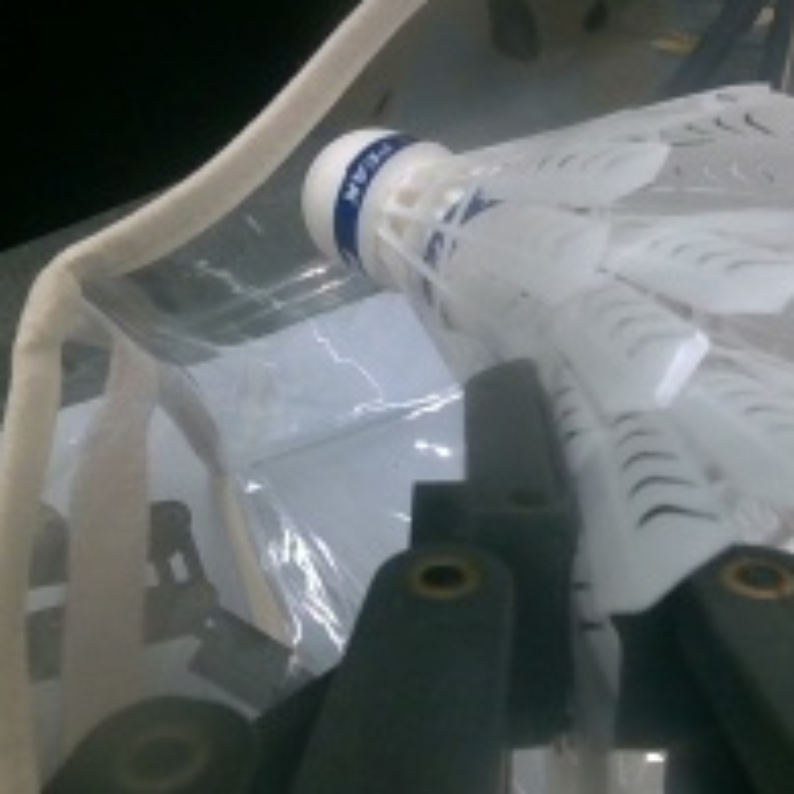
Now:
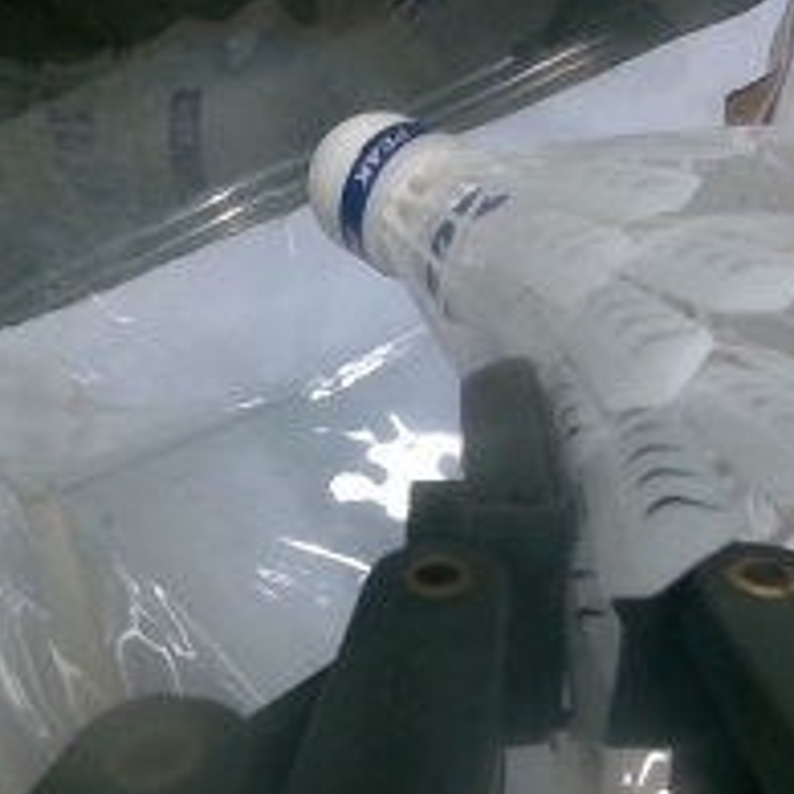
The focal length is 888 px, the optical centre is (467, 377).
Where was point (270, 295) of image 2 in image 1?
[390, 343]
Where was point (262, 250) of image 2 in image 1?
[386, 311]
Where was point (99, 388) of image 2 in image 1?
[268, 403]
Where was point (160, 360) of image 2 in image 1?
[311, 385]
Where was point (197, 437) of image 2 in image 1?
[335, 440]
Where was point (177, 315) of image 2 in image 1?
[323, 354]
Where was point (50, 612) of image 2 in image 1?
[233, 550]
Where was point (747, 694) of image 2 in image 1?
on the gripper
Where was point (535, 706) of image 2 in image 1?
on the gripper
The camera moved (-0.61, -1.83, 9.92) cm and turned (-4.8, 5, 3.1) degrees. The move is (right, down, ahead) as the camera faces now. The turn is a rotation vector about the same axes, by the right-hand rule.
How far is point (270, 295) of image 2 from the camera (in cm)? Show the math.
Match in image 1: (390, 343)
Lens distortion: small
With the camera's turn undone = (390, 343) rotated by (4.8, -5, -3.1) degrees = (307, 274)
Shift in x = 307 - 270 = 37 px
Pixels from centre = 307 - 467 = -160 px
Depth = (focal length * move right - pixels from centre * move ahead) / shift = (888 * (-0.61) - (-160) * 9.92) / 37 = (-541.68 - (-1587.2)) / 37 = 1045.52 / 37 = 28.3 cm
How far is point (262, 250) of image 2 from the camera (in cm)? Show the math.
Match in image 1: (386, 311)
Lens distortion: small
With the camera's turn undone = (386, 311) rotated by (4.8, -5, -3.1) degrees = (300, 241)
Shift in x = 300 - 262 = 38 px
Pixels from centre = 300 - 467 = -167 px
Depth = (focal length * move right - pixels from centre * move ahead) / shift = (888 * (-0.61) - (-167) * 9.92) / 38 = (-541.68 - (-1656.64)) / 38 = 1114.96 / 38 = 29.3 cm
